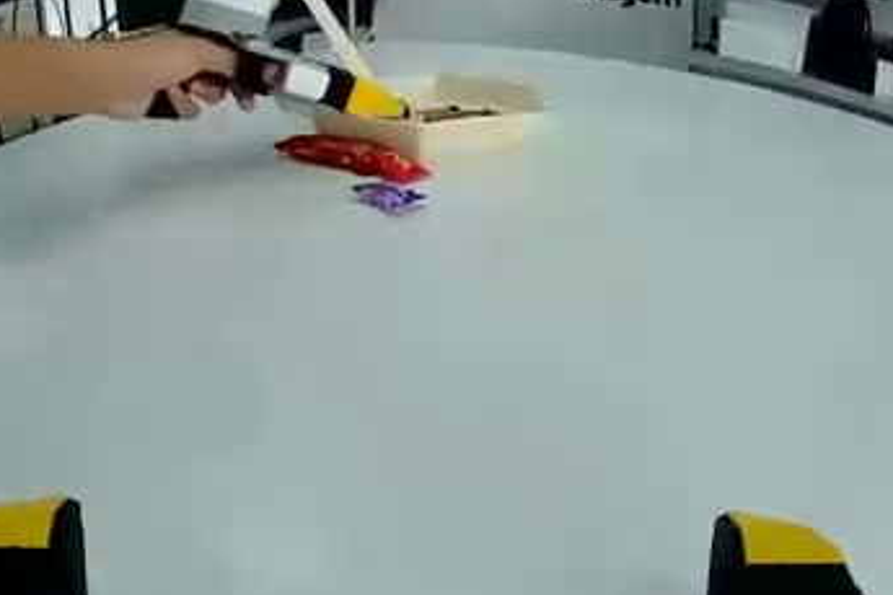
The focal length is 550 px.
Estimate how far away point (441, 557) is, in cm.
13.0
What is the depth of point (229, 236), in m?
0.31
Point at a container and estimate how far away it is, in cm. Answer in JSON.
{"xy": [423, 140], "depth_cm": 38.0}
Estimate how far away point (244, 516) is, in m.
0.14
